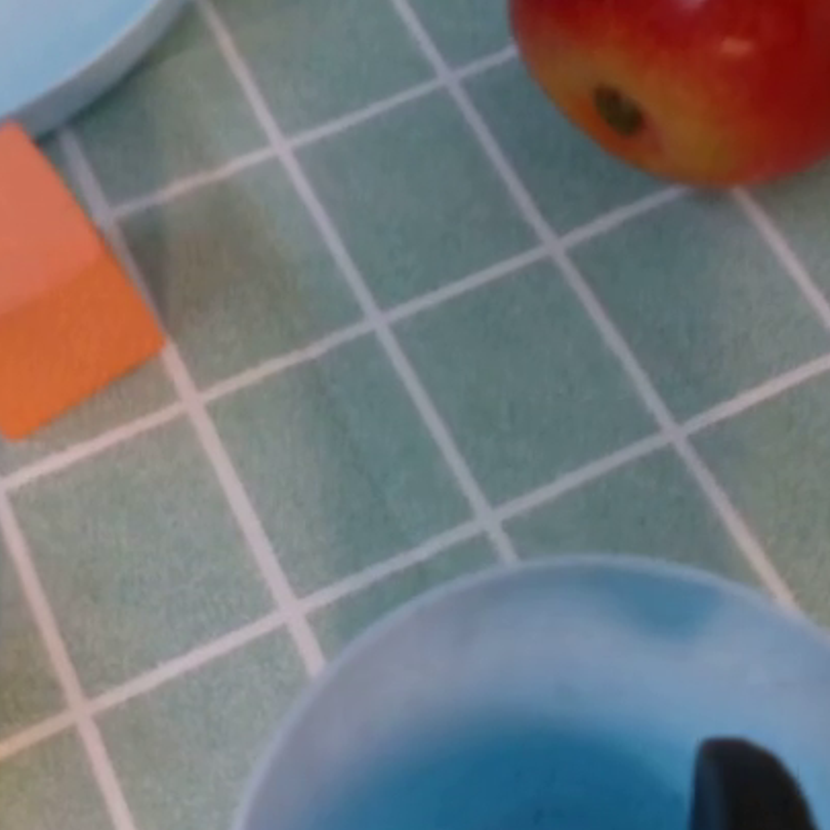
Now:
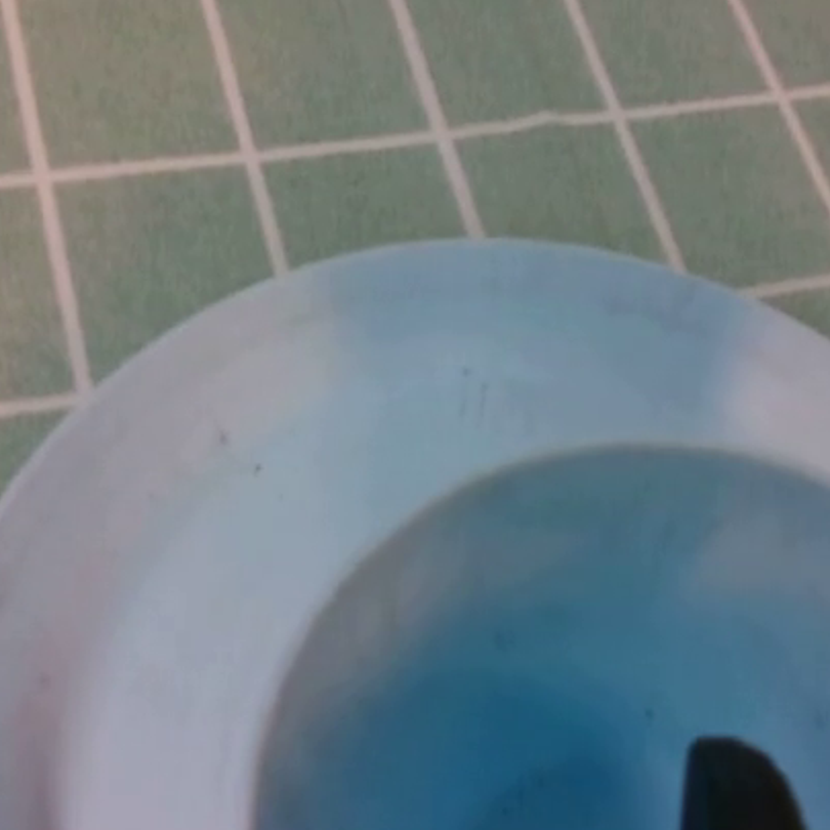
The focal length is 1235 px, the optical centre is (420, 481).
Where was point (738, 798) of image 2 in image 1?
on the gripper
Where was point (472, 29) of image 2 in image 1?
out of view
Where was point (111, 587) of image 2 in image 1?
out of view
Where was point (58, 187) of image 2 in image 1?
out of view
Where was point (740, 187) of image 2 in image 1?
out of view
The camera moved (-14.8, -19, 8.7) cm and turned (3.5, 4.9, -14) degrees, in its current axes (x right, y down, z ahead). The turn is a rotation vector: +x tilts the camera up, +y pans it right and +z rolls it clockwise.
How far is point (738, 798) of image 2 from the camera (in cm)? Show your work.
Match in image 1: it moves with the camera, so can't triangulate
Estimated depth ≈ 9.7 cm
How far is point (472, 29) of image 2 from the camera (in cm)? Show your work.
Match in image 1: out of view, so can't triangulate
Estimated depth ≈ 27.3 cm
